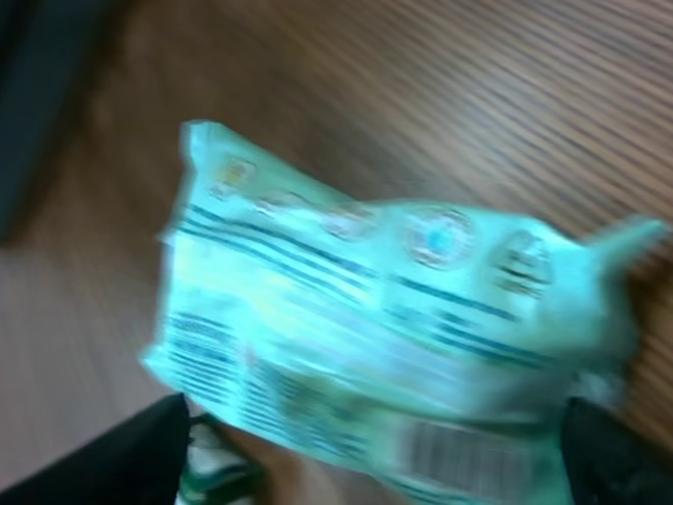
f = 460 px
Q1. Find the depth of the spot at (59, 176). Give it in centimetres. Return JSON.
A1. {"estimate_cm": 24.7}

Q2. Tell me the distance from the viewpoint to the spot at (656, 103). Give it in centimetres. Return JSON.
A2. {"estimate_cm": 9.5}

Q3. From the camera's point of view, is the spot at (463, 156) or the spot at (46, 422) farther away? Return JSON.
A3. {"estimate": "spot at (46, 422)"}

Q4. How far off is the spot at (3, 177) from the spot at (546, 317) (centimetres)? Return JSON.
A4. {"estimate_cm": 28.0}

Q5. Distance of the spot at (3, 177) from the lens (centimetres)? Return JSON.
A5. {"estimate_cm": 25.3}

